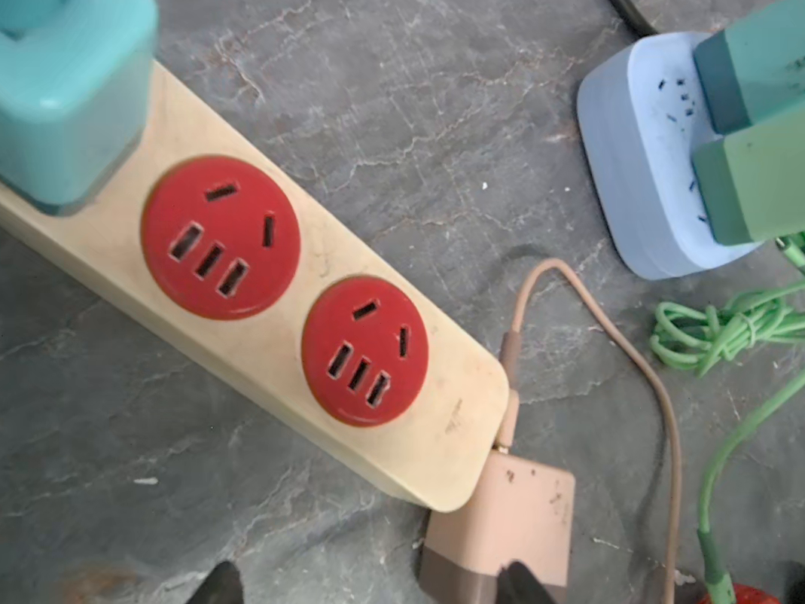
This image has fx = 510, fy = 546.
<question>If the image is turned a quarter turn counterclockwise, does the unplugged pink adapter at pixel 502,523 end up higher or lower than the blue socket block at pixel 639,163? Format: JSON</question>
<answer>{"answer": "lower"}</answer>
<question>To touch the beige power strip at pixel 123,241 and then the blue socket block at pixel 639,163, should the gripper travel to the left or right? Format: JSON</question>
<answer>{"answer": "right"}</answer>
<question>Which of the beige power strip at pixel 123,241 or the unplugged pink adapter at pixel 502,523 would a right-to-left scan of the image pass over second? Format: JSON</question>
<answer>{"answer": "the beige power strip"}</answer>
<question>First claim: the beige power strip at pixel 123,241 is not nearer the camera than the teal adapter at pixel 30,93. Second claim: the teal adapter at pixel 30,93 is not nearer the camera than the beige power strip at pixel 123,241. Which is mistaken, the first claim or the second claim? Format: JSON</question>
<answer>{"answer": "the second claim"}</answer>
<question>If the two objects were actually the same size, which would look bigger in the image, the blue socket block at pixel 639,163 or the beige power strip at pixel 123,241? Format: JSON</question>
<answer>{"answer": "the beige power strip"}</answer>
